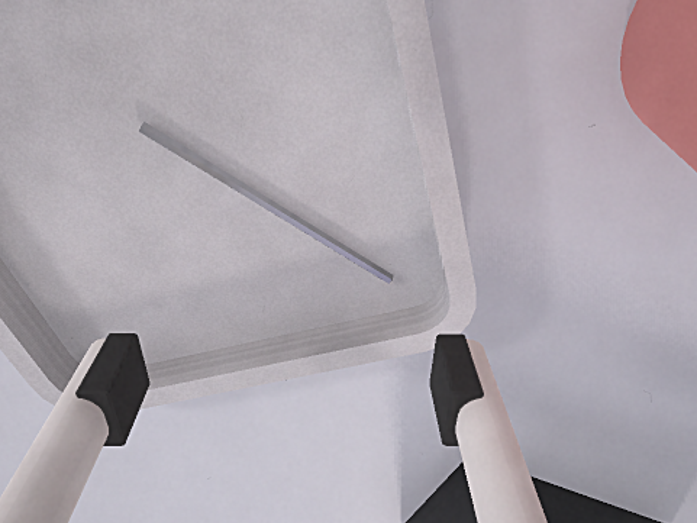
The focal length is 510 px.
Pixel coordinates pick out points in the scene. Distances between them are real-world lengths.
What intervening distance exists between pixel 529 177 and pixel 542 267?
3.1 cm

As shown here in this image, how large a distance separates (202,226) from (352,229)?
0.141ft

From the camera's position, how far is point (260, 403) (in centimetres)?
18.7

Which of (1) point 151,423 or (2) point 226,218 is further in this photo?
(1) point 151,423

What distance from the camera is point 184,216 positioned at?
0.144 meters

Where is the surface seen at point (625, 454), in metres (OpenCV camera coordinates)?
(0.108, 0.075, 0.201)

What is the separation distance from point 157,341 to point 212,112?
8.0 centimetres

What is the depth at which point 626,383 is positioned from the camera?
0.182 m

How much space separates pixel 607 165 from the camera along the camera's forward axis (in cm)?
14.0

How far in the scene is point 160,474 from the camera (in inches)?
8.22

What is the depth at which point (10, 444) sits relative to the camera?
7.86 inches

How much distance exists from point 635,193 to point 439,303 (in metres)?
0.062

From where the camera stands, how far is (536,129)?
135 mm

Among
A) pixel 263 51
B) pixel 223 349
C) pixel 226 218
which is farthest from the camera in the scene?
pixel 223 349

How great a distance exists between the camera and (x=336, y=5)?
0.116 m

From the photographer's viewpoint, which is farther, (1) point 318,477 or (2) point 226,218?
(1) point 318,477

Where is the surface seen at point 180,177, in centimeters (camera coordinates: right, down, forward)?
(-4.6, -2.3, 13.8)
